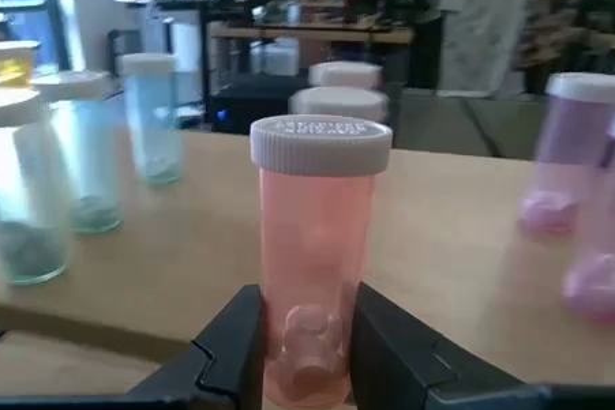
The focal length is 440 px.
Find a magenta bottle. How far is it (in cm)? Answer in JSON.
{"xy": [589, 96], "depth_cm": 16.1}
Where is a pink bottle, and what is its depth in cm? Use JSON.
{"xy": [319, 153], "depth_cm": 7.3}
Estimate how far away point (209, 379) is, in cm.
6.2
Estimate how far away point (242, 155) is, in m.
0.276
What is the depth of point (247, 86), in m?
2.749
